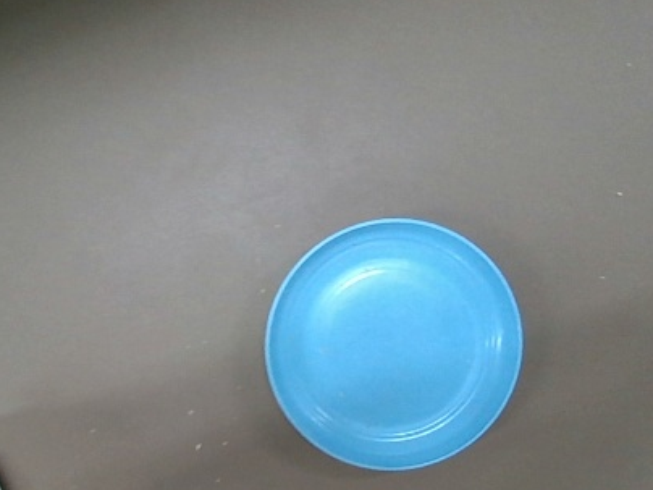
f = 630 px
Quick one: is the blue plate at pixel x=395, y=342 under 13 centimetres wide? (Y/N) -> N
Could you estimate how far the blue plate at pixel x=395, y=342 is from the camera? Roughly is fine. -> Roughly 50 centimetres.
